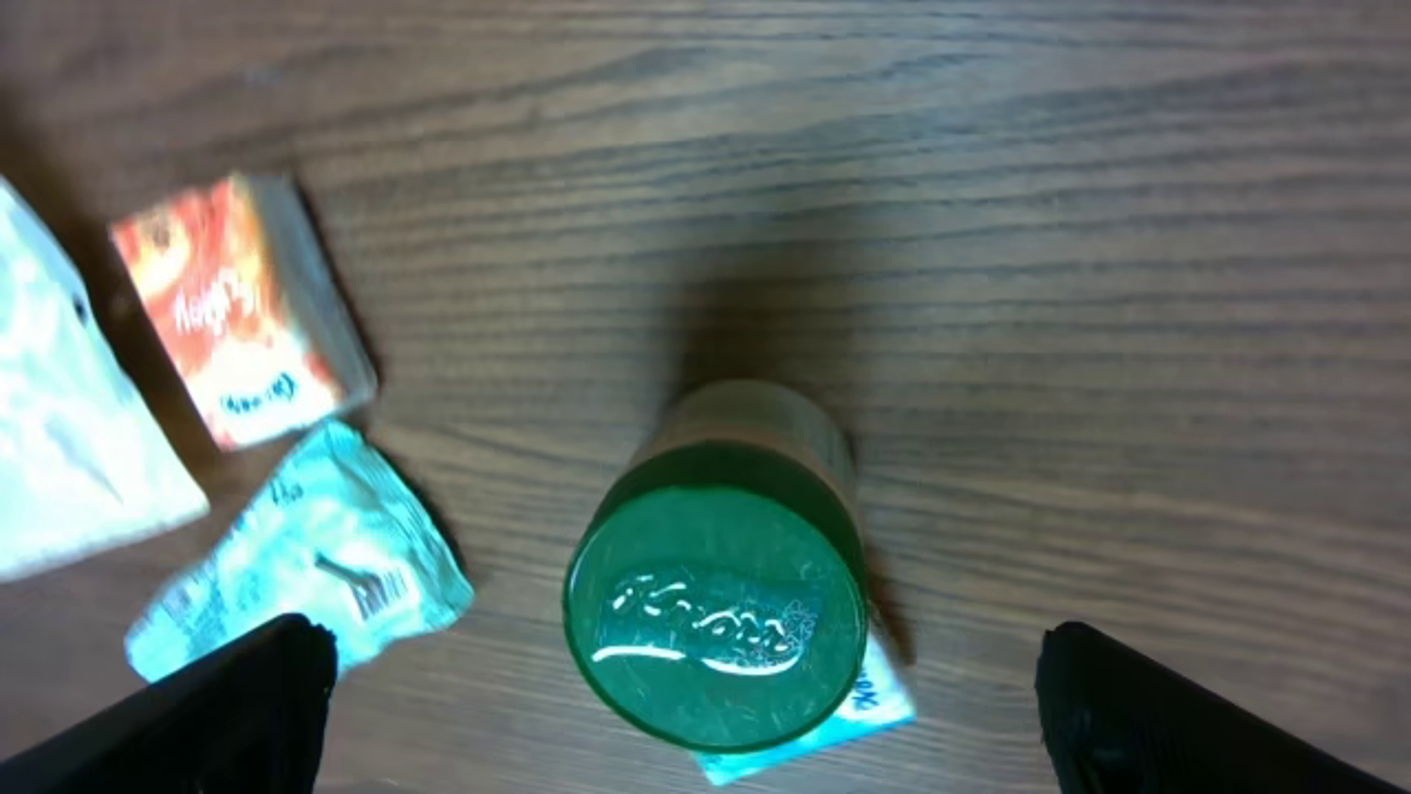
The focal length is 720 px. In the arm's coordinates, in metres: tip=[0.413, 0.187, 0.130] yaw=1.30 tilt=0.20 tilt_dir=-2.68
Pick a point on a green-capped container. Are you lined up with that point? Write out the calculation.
Green-capped container: pixel (717, 574)
Spot straight below the gripper: (730, 520)
Error right in the picture ~ -0.001 m
Error up in the picture ~ -0.010 m
Picture right, in the arm's axes = (cos(yaw), sin(yaw)) = (cos(1.30), sin(1.30)) = (0.267, 0.964)
Picture up, in the arm's axes = (-sin(yaw), cos(yaw)) = (-0.964, 0.267)
Move = error right * picture right + error up * picture up = -0.001 * (0.267, 0.964) + (-0.010) * (-0.964, 0.267) = (0.009, -0.004) m
New position = tip + move = (0.413, 0.187) + (0.009, -0.004) = (0.422, 0.183) m
Distance to move = sqrt(0.009**2 + (-0.004)**2) = 0.010 m
Lined up (within 0.02 m)? 0.010 < 0.02, so yes
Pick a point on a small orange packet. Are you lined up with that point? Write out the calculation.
Small orange packet: pixel (223, 256)
Spot straight below the gripper: (730, 520)
Error right in the picture ~ -0.156 m
Error up in the picture ~ 0.041 m
Picture right, in the arm's axes = (cos(yaw), sin(yaw)) = (cos(1.30), sin(1.30)) = (0.267, 0.964)
Picture up, in the arm's axes = (-sin(yaw), cos(yaw)) = (-0.964, 0.267)
Move = error right * picture right + error up * picture up = -0.156 * (0.267, 0.964) + 0.041 * (-0.964, 0.267) = (-0.081, -0.139) m
New position = tip + move = (0.413, 0.187) + (-0.081, -0.139) = (0.332, 0.048) m
Distance to move = sqrt((-0.081)**2 + (-0.139)**2) = 0.161 m
Lined up (within 0.02 m)? 0.161 >= 0.02, so no
